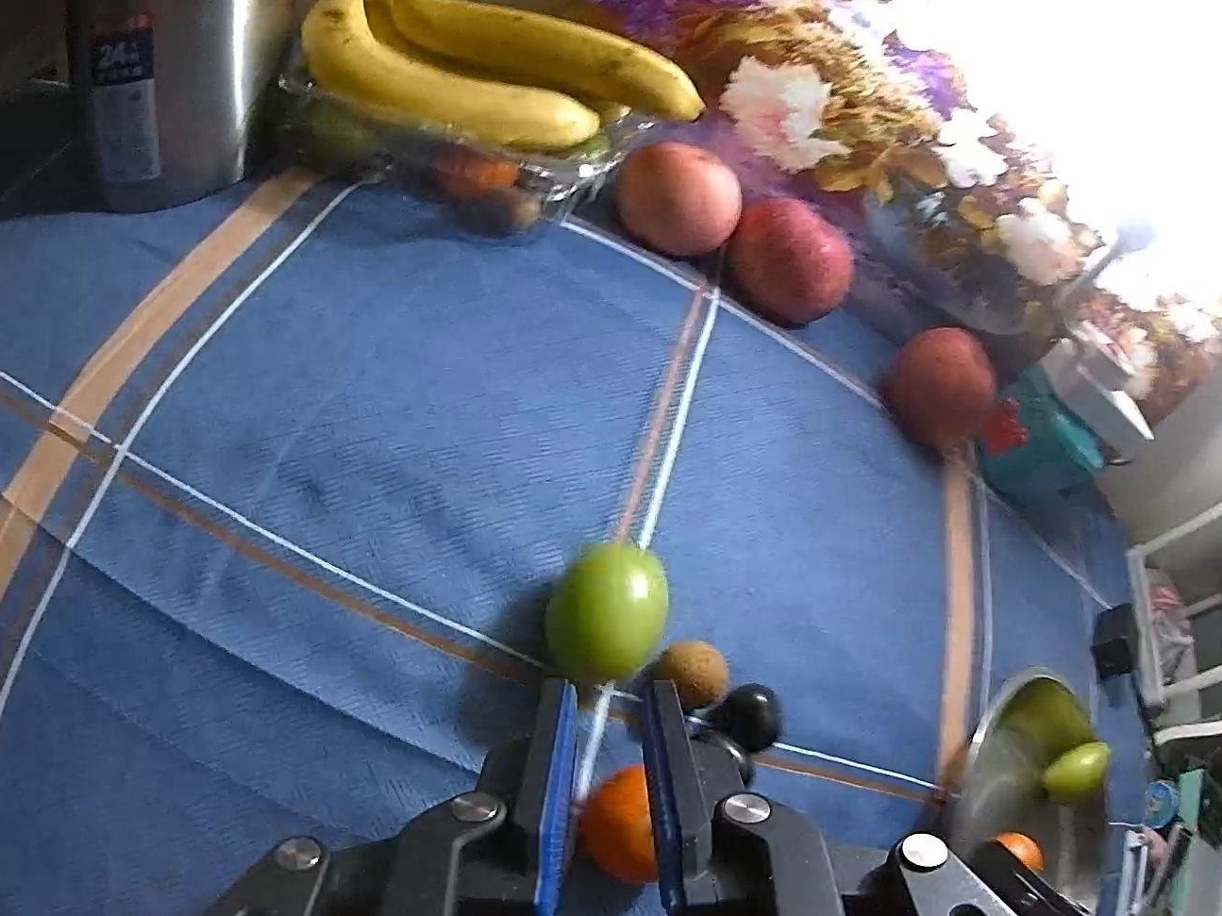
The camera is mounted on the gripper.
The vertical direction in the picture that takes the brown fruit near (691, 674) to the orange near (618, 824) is down.
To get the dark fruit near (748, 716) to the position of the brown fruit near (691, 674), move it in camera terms 2.2 centimeters to the left, 1.8 centimeters up and 0.4 centimeters back.
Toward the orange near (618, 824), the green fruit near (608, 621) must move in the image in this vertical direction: down.
